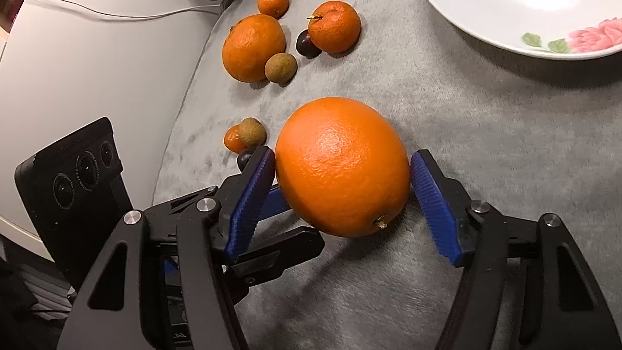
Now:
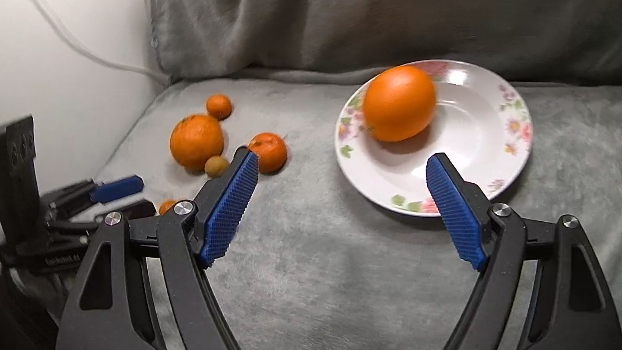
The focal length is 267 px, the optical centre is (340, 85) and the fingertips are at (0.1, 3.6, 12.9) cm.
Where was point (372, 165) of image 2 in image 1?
[476, 0]
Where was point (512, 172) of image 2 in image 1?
out of view
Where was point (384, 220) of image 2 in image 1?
[511, 79]
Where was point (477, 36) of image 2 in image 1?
out of view
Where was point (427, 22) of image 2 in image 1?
out of view
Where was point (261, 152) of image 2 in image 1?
[324, 29]
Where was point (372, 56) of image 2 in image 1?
out of view
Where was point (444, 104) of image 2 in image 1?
out of view
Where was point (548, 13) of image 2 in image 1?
out of view
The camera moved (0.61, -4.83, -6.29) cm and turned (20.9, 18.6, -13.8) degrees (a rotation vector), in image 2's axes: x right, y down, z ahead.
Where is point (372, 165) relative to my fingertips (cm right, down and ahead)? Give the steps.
Match in image 1: (476, 0)
Lens distortion: too large to triangulate
Depth ≈ 21.9 cm
Right of the camera ≈ 2.7 cm
Down from the camera ≈ 6.9 cm
From the fingertips = (right, down, depth) − fingertips = (2.7, 6.9, 21.9) − (0.1, 3.6, 12.9) = (2.6, 3.3, 9.0) cm
Would closing now pinch that exact spot? no
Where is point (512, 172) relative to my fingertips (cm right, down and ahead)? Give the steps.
Match in image 1: out of view, so can't triangulate
Depth ≈ 15.9 cm
Right of the camera ≈ 12.8 cm
Down from the camera ≈ 6.4 cm
From the fingertips = (right, down, depth) − fingertips = (12.8, 6.4, 15.9) − (0.1, 3.6, 12.9) = (12.7, 2.8, 3.0) cm
Would closing now pinch that exact spot? no
